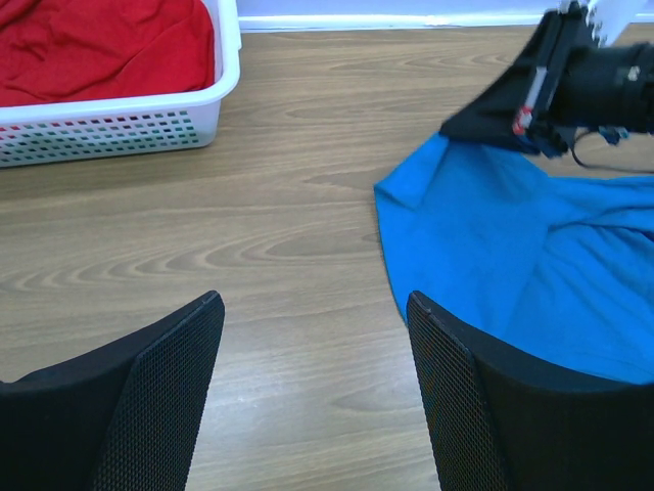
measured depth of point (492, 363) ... 8.0 centimeters.
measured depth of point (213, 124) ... 38.6 centimeters.
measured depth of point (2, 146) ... 35.2 centimeters.
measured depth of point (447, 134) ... 36.4 centimeters.
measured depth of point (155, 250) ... 37.5 centimeters.
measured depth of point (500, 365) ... 7.9 centimeters.
